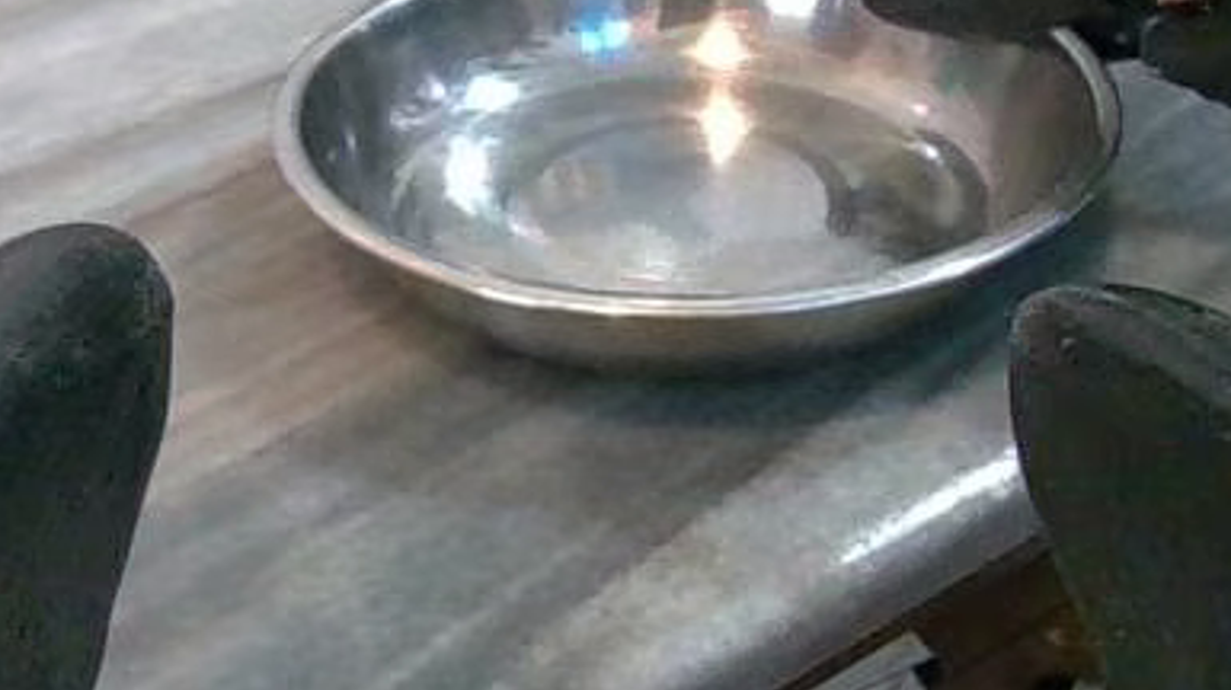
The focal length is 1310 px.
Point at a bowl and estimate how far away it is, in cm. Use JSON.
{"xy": [701, 142], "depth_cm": 27.7}
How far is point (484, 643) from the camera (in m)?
0.175
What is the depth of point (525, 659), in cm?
17.2
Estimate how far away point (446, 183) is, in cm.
26.9
